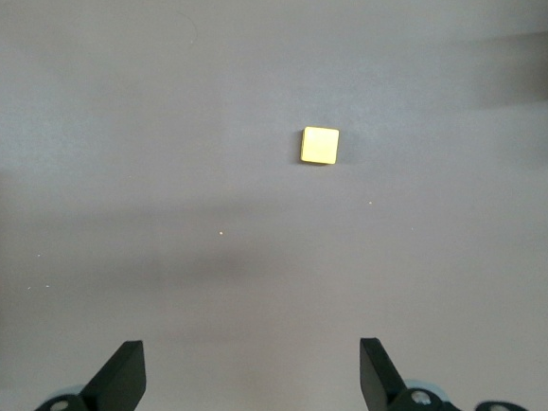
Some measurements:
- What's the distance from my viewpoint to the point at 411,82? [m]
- 0.562 metres from the camera.
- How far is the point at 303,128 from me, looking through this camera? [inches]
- About 22.7 inches.
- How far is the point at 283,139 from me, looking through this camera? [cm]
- Roughly 57.9 centimetres.
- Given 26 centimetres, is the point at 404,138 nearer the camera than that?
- No
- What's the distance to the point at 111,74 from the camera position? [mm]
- 571 millimetres from the camera.
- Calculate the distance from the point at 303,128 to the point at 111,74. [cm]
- I get 31.0 centimetres.
